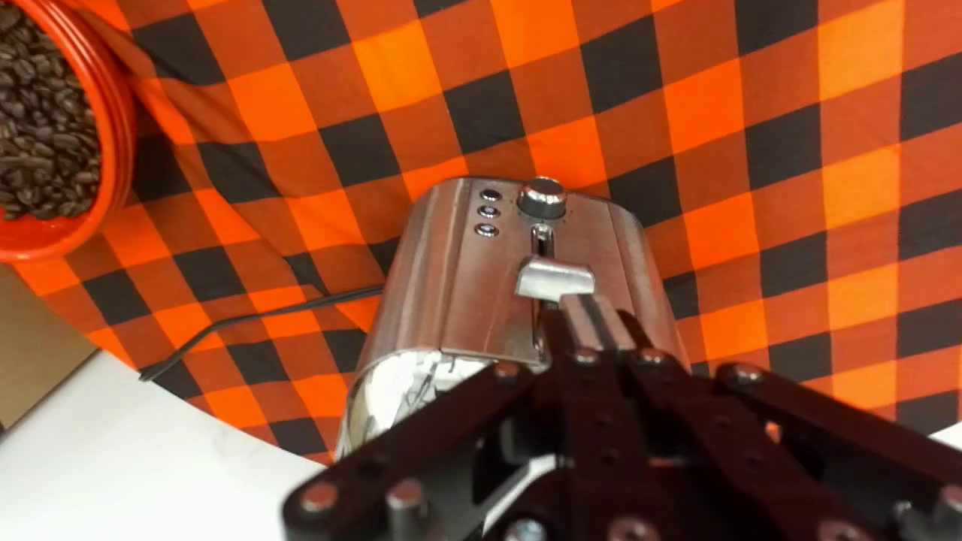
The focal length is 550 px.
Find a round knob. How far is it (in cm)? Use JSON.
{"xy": [543, 197], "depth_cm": 29.1}
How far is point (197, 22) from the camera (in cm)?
31.1
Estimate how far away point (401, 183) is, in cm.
34.8
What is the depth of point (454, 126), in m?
0.328
